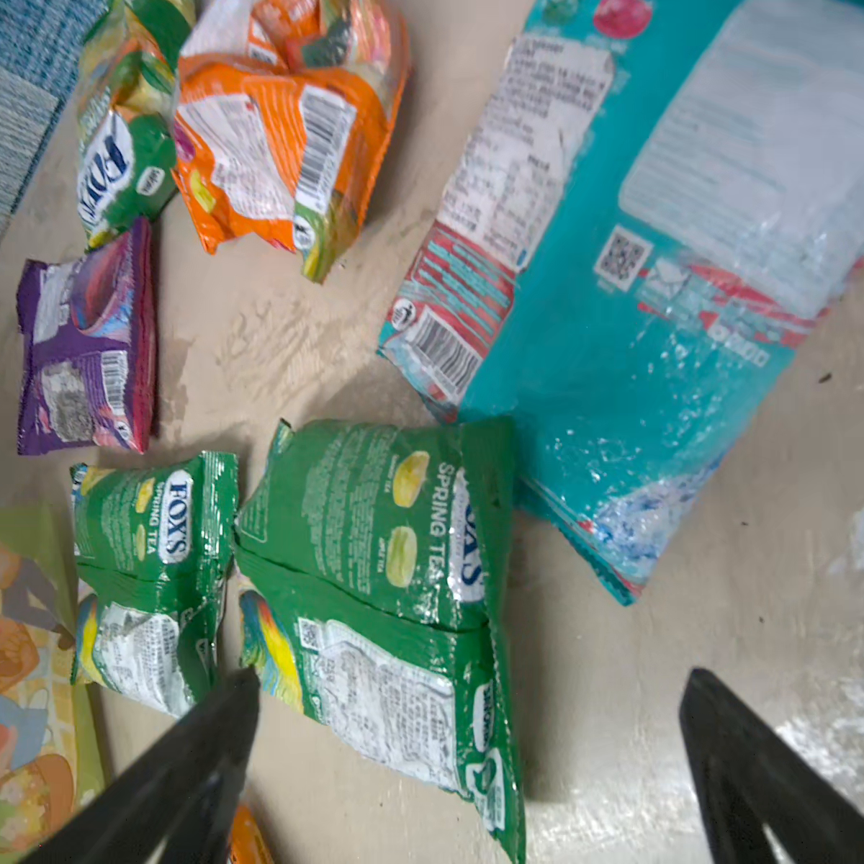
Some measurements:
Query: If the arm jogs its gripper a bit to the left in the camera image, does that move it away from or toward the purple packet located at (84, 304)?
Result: toward
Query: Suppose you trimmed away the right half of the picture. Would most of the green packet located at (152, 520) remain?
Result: yes
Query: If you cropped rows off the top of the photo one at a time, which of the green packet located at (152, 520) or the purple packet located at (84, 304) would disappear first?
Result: the purple packet
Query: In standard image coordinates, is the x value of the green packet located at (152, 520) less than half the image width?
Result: yes
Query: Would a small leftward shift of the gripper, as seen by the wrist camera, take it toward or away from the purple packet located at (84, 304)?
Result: toward
